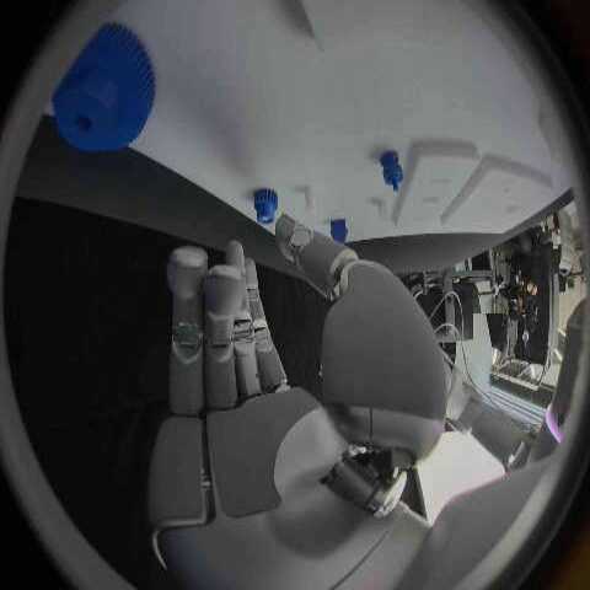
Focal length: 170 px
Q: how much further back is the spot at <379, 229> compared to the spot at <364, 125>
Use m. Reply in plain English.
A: Subtracting the depth of the spot at <364, 125> from that of the spot at <379, 229> gives 0.136 m.
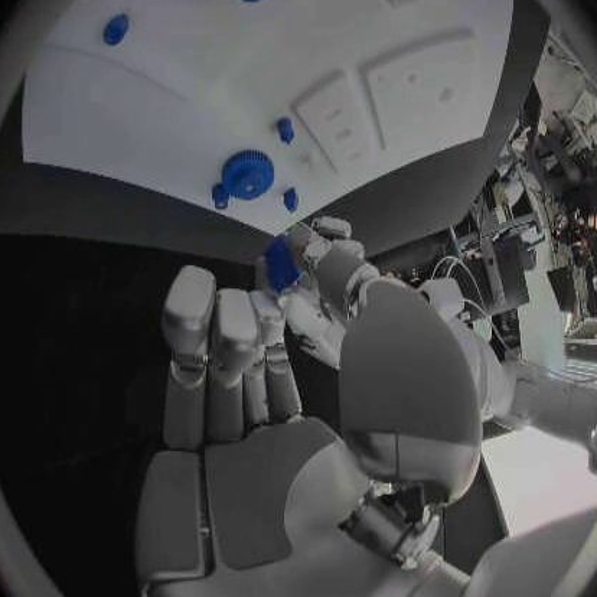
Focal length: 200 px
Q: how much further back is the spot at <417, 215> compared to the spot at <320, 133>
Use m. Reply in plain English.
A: Subtracting the depth of the spot at <320, 133> from that of the spot at <417, 215> gives 0.246 m.
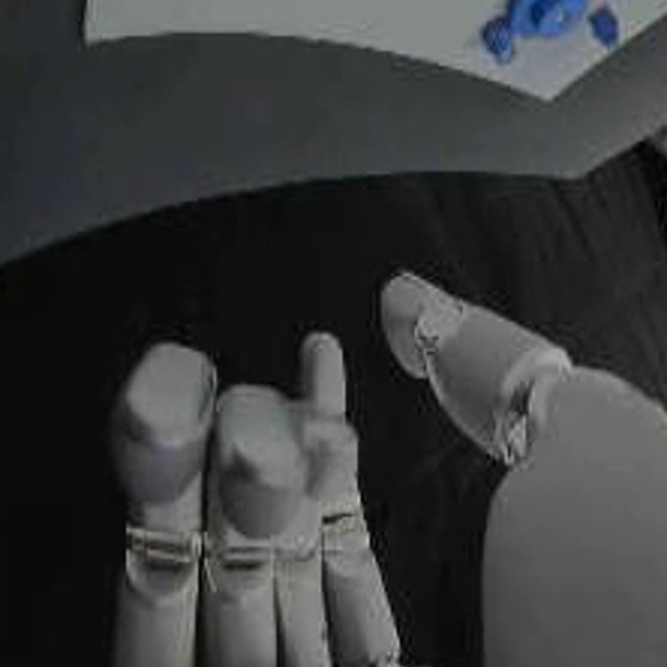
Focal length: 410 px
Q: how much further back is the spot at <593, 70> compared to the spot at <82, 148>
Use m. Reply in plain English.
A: Subtracting the depth of the spot at <82, 148> from that of the spot at <593, 70> gives 0.141 m.
